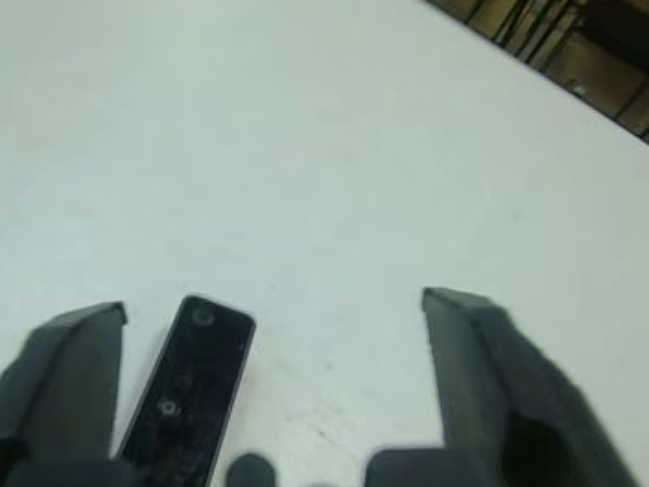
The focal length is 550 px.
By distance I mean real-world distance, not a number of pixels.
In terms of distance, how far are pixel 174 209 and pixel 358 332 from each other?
96 mm

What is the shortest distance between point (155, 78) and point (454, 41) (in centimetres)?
28.4

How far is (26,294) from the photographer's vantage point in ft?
0.589

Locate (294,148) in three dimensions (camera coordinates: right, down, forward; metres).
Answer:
(-0.017, -0.050, 0.305)

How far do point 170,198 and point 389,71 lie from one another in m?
0.230

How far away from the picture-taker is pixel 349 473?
7.05 inches

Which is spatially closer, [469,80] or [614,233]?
[614,233]

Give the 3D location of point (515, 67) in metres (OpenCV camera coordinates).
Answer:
(0.157, -0.144, 0.503)

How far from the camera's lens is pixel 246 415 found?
0.179 metres

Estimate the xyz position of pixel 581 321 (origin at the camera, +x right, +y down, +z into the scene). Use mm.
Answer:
(131, 41, 292)

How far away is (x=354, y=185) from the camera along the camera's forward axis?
301 mm

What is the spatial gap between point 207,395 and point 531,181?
0.940ft

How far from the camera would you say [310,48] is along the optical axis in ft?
1.305

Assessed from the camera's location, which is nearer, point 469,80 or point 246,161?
point 246,161

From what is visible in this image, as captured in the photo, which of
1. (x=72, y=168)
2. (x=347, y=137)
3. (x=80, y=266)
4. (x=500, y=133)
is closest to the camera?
(x=80, y=266)

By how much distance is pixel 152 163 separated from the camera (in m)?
0.253

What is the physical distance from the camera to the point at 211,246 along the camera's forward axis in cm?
22.9

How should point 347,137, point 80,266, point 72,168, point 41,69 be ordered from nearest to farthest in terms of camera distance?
point 80,266 → point 72,168 → point 41,69 → point 347,137

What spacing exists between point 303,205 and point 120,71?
0.405ft

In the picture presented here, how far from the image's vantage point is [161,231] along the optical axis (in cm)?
22.5

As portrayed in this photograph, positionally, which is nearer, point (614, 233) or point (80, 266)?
point (80, 266)

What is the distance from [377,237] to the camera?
0.908ft

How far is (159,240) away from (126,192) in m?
0.030
